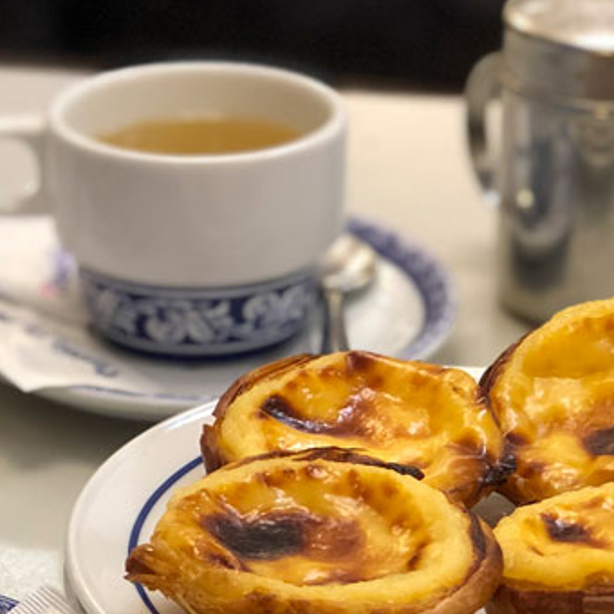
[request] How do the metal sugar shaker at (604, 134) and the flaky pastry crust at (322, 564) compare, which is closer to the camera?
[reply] the flaky pastry crust
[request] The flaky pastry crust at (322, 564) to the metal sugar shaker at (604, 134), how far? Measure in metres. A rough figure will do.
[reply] 0.24 metres
